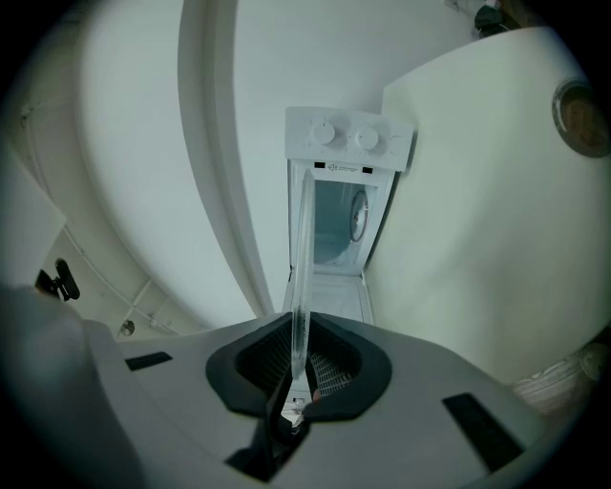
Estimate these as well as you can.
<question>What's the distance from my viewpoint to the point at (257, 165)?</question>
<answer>Close to 613 mm.</answer>
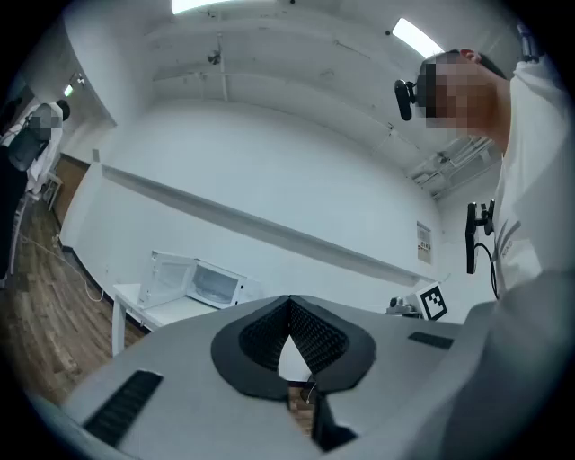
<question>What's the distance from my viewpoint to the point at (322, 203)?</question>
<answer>Close to 1283 mm.</answer>
